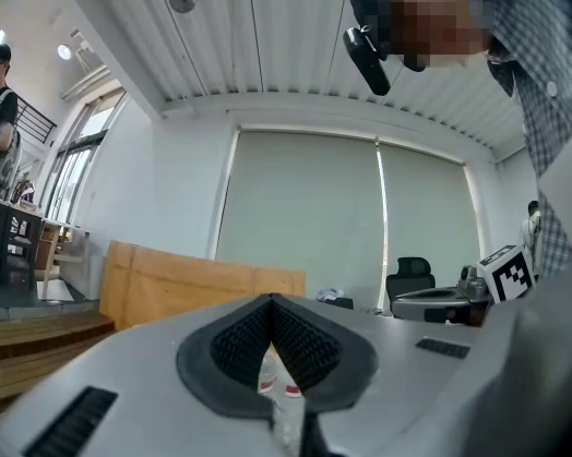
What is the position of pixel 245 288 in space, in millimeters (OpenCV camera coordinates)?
(-312, 475, 1239)

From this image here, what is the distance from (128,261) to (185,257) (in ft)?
2.149

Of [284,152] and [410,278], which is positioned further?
[284,152]

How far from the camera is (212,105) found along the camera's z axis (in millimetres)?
1496

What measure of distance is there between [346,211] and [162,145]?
2232mm

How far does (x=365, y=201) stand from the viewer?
1690 millimetres

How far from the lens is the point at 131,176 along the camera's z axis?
1.414 metres

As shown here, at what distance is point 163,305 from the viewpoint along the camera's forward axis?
1.149 meters

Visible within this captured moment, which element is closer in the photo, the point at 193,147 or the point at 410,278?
the point at 410,278

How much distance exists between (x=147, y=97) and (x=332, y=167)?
231.8cm

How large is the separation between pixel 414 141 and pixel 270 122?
1.873 meters

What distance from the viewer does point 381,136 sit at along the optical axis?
174.7 centimetres

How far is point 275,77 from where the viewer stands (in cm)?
136.5

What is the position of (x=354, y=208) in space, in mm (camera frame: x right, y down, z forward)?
(709, -196, 1667)

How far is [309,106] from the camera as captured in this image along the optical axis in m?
1.529

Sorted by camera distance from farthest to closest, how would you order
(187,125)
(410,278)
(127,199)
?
(187,125), (127,199), (410,278)

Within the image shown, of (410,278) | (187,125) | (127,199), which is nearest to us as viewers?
(410,278)

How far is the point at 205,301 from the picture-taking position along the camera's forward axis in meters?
1.197

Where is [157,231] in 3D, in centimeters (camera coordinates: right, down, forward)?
(-122.4, 5.2, 132.0)

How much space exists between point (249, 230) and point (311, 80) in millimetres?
1745

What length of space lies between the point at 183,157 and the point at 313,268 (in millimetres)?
1764

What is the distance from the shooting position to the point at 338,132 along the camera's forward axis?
174.6cm
